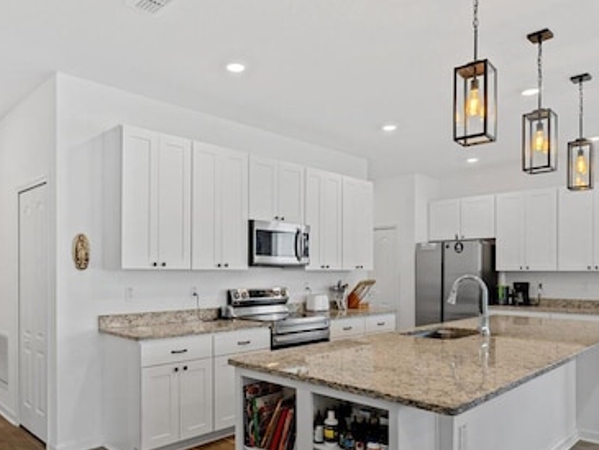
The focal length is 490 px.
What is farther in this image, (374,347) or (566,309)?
(566,309)

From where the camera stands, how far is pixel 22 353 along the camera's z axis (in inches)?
152

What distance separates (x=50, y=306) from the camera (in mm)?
3431

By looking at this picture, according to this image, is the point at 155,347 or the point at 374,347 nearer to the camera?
the point at 374,347

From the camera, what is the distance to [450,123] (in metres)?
4.99

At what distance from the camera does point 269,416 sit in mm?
2231

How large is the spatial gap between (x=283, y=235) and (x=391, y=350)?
2.34 metres

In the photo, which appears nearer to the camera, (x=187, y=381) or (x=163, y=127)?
(x=187, y=381)

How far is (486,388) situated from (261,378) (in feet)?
3.21

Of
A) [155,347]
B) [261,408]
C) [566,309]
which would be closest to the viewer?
[261,408]

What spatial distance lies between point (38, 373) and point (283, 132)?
3.23 meters

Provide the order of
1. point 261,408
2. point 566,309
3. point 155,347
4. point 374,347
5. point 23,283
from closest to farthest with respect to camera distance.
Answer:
point 261,408 < point 374,347 < point 155,347 < point 23,283 < point 566,309

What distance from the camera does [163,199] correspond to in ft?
12.4

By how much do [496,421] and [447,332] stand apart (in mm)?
806

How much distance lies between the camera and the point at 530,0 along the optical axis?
9.14 feet

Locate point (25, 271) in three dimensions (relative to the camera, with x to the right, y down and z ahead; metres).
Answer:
(-2.29, 0.39, 3.90)

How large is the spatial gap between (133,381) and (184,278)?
45.3 inches

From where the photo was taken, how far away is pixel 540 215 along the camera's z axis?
20.3 feet

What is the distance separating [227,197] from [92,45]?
1.60 meters

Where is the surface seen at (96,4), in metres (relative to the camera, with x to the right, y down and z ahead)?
(-1.11, -1.18, 2.70)

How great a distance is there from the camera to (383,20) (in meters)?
2.96

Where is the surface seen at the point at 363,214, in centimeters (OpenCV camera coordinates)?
(75, -11, 587)

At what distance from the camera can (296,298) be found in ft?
17.2
